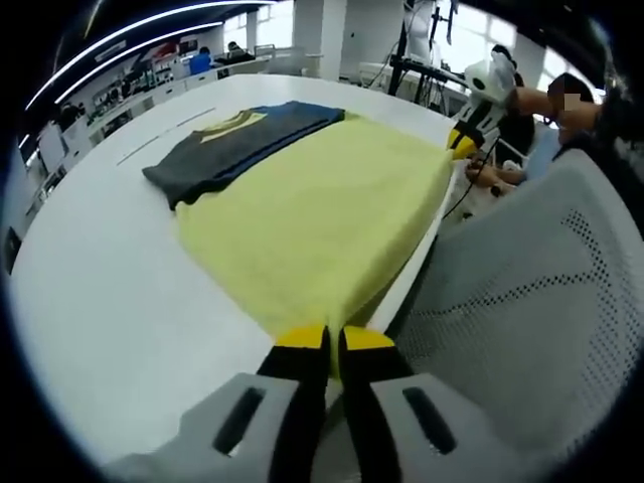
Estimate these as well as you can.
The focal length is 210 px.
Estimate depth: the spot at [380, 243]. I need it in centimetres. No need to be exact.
The depth is 16 cm.
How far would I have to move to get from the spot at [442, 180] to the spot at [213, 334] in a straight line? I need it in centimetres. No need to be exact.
Estimated: 29 cm.
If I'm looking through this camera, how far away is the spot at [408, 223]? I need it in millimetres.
I'd estimate 178 mm.
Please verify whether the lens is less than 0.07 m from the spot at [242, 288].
No
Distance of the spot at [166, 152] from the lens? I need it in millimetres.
Maybe 280 mm.
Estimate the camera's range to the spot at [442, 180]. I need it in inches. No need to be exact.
Depth: 9 in.
